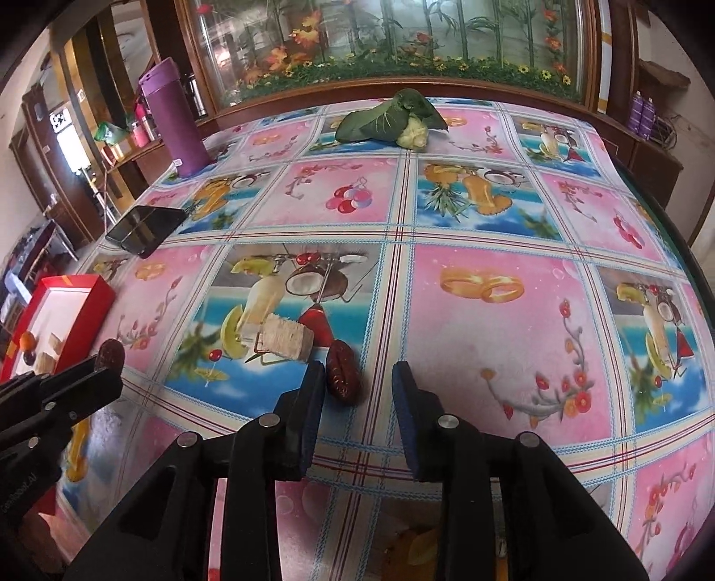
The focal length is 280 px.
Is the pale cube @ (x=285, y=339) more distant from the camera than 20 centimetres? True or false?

False.

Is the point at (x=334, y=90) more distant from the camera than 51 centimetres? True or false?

True.

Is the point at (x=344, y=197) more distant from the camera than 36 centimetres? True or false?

False.

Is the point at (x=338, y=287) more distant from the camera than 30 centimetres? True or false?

False.

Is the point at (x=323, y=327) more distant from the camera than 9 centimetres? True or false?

True.

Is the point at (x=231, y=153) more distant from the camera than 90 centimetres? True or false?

False.

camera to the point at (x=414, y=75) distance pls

About 81.8 centimetres.

